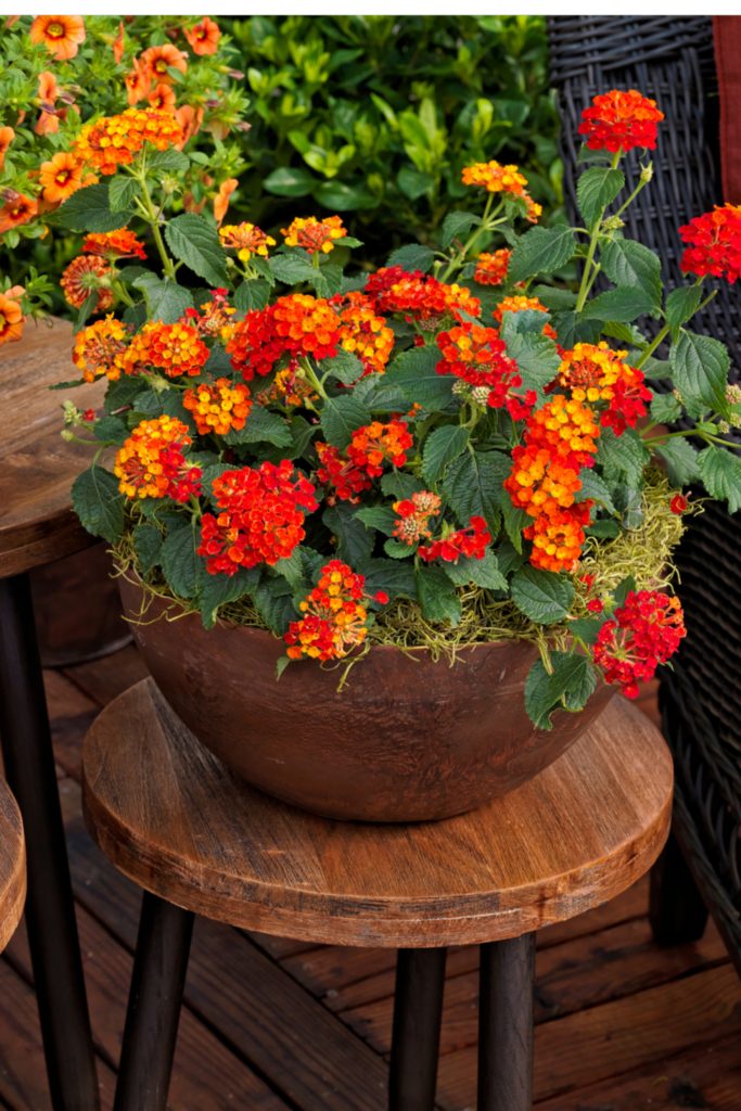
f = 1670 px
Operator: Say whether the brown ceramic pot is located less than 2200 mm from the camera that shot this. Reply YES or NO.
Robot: YES
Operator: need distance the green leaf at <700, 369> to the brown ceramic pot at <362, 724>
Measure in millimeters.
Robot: 289
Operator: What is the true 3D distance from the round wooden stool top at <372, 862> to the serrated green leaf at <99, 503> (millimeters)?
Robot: 271
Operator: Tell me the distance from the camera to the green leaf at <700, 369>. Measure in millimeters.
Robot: 985
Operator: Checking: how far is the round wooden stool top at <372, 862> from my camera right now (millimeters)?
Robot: 989
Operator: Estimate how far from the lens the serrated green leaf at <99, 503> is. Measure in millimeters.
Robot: 1017
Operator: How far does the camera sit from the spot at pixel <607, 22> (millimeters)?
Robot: 1457
